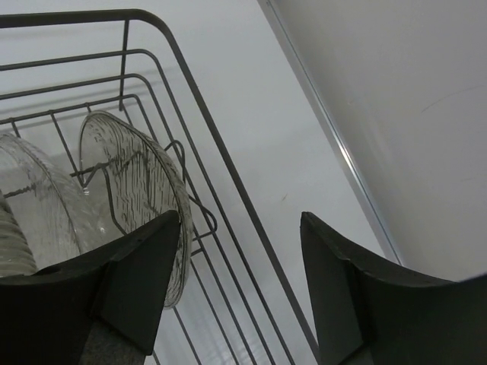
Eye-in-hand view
1. I need to line up with the dish rack at (127, 102). How far sideways in mm?
124 to the left
2. What is the projected distance from the fingertips to the dish rack at (127, 102) along the approach direction in mm? Number only.
181
